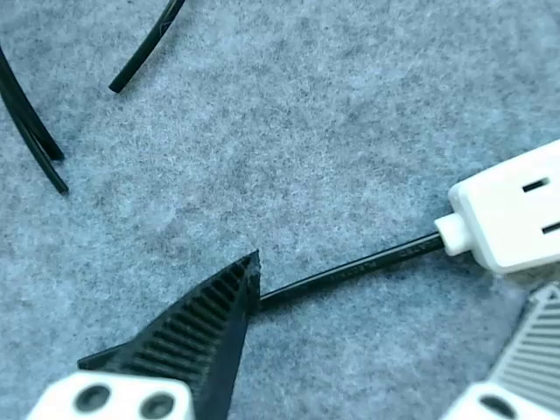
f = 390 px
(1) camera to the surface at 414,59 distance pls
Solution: 0.130 m
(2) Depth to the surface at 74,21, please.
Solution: 0.151 m
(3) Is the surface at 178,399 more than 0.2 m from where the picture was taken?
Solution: no
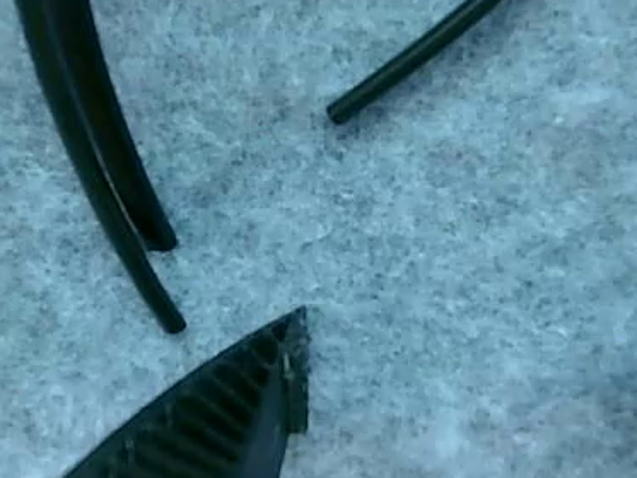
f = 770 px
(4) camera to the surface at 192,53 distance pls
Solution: 0.114 m
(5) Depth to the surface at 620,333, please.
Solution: 0.113 m
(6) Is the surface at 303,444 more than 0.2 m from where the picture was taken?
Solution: no
